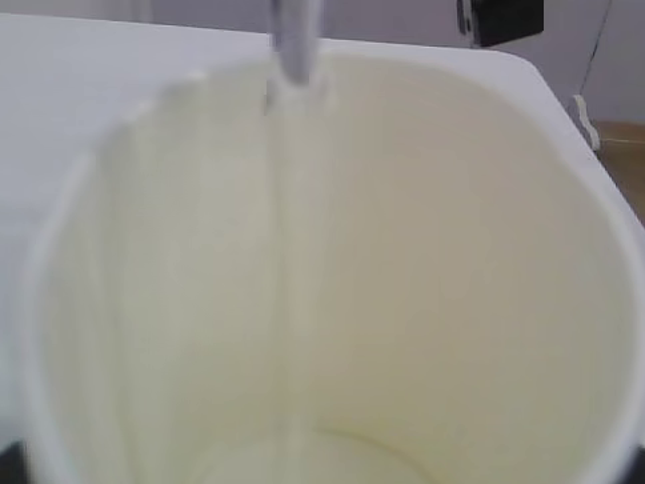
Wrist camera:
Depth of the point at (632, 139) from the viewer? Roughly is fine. I'd say 1.79 metres.
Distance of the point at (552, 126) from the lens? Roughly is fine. Roughly 0.40 metres.
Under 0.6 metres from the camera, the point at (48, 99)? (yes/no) yes
